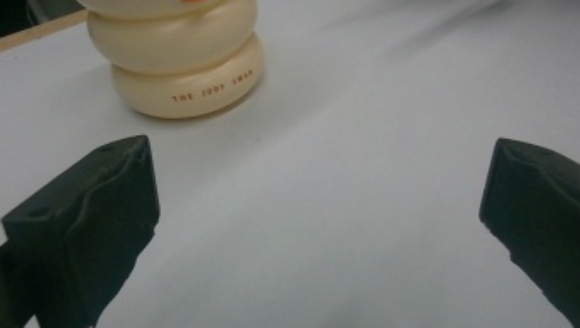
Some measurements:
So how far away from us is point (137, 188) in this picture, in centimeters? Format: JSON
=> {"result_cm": 8.4}
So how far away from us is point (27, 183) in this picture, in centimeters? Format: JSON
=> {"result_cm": 20.6}
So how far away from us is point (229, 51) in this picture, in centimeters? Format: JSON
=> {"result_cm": 21.8}
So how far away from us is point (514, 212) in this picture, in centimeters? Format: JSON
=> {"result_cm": 8.2}
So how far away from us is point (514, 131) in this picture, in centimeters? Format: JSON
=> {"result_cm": 20.5}
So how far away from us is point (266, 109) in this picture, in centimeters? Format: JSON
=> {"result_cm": 23.8}
